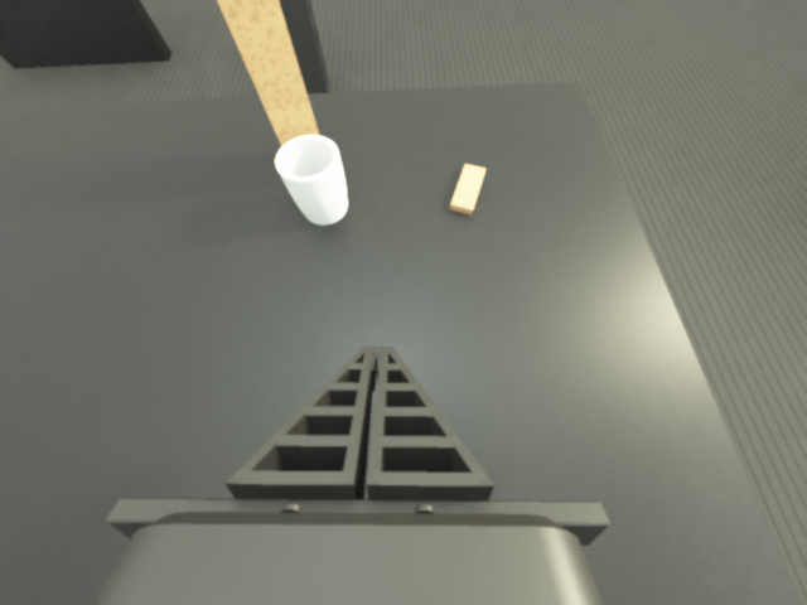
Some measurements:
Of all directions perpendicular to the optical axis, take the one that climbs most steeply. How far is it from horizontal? 24 deg
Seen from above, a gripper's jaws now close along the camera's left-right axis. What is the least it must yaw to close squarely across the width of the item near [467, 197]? 22 deg
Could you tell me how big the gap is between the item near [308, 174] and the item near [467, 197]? 91 millimetres
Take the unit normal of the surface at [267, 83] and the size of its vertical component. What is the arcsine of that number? 0 deg
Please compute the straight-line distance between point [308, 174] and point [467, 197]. 140 millimetres
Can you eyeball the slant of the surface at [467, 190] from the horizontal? 0 deg
